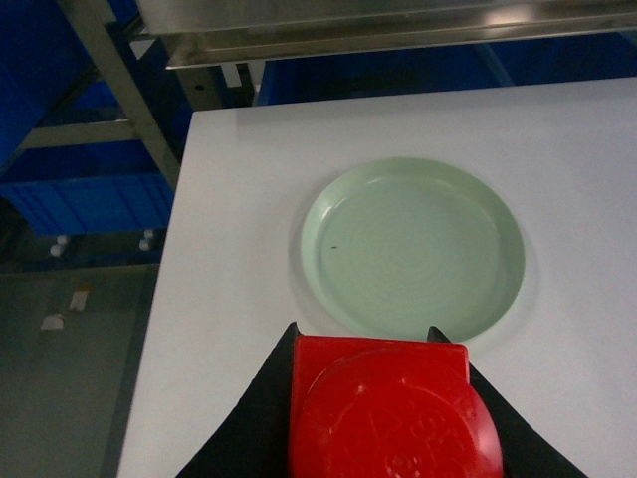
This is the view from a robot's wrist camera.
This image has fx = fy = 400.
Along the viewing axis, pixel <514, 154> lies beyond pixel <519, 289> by 9 cm.
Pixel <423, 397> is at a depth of 6 cm.
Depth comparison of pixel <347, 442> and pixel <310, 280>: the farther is pixel <310, 280>.
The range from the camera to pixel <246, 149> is 43 cm.
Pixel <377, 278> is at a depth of 33 cm.
